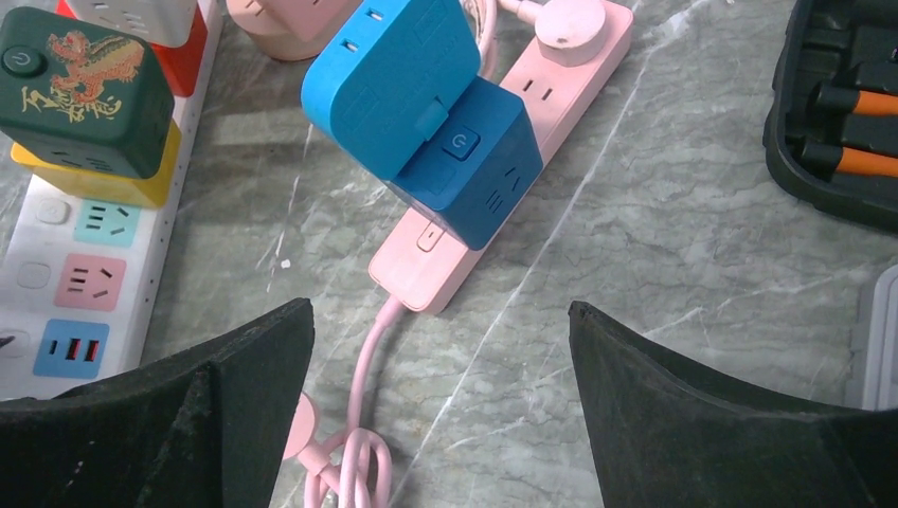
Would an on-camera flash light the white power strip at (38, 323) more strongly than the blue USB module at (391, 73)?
No
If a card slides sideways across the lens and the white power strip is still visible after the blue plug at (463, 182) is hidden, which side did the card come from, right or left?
Right
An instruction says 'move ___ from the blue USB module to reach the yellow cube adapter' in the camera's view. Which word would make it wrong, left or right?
Right
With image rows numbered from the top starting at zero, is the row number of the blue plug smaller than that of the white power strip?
Yes
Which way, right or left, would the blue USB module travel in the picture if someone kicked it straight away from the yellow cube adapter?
Right
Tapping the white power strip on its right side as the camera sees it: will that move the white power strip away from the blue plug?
Yes
